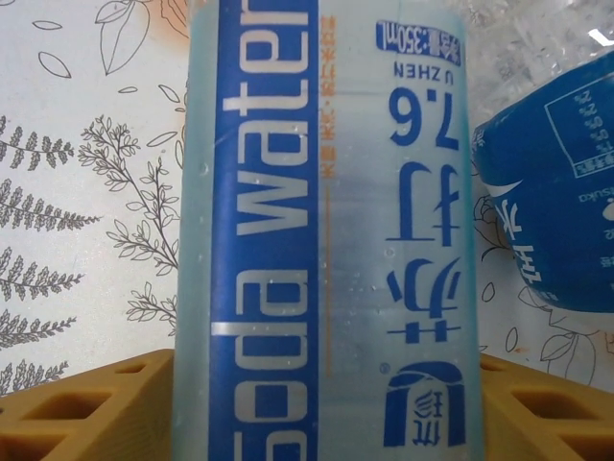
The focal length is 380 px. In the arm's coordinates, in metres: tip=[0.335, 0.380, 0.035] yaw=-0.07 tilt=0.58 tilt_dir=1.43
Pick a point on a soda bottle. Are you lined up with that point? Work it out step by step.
Soda bottle: at (326, 192)
Spot straight below the gripper: (310, 367)
Error right in the image ≈ 0.001 m
Error up in the image ≈ 0.035 m
Image right, in the arm's axes = (cos(yaw), sin(yaw)) = (cos(-0.07), sin(-0.07)) = (0.998, -0.070)
Image up, in the arm's axes = (-sin(yaw), cos(yaw)) = (0.070, 0.998)
Move = error right × image right + error up × image up = 0.001 × (0.998, -0.070) + 0.035 × (0.070, 0.998) = (0.003, 0.035) m
Goal = tip + move = (0.335, 0.380) + (0.003, 0.035) = (0.338, 0.415) m
Length of the move = √(0.003² + 0.035²) = 0.035 m
Lined up (within 0.02 m)? 0.035 ≥ 0.02, so no
